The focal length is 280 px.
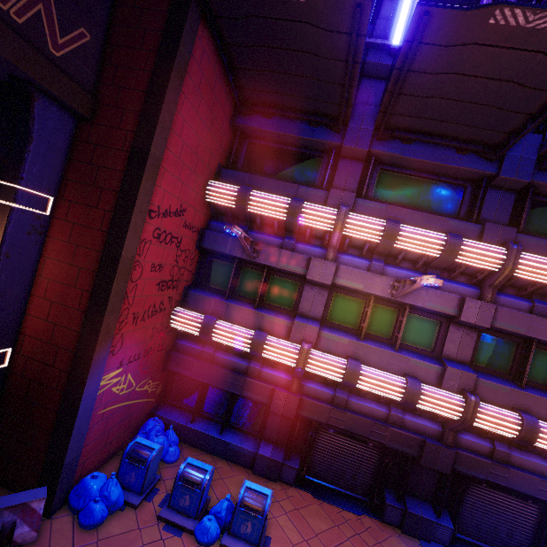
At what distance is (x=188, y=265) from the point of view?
10268 millimetres

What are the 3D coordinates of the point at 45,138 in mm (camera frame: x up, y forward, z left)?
(3067, 6443, 5173)

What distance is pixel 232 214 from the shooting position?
10.6 meters

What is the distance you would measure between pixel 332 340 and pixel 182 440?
6.53 metres

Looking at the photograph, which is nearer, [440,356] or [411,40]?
[411,40]

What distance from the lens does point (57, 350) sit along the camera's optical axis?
6901 millimetres

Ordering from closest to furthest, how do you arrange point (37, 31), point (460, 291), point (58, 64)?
point (37, 31)
point (58, 64)
point (460, 291)

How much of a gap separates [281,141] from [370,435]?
10.8m

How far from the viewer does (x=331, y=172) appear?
408 inches

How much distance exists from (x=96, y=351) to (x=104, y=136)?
5.17 m

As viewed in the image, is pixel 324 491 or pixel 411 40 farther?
pixel 324 491

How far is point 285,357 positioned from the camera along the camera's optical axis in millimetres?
9304

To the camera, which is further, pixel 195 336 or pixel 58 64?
pixel 195 336

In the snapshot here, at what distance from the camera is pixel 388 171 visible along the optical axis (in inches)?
403

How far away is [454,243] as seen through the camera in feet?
28.0

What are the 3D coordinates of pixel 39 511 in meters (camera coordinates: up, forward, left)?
(-5.08, 6.09, 5.00)

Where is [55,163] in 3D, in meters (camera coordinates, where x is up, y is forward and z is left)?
(2.65, 6.81, 5.23)

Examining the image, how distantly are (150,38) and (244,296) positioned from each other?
7.90 metres

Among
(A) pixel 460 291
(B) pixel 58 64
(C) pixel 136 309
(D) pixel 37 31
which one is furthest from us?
(A) pixel 460 291

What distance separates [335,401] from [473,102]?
32.0 feet

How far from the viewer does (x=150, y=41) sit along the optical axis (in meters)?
6.85

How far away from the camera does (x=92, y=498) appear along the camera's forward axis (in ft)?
22.3

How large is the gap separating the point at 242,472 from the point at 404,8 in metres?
16.4
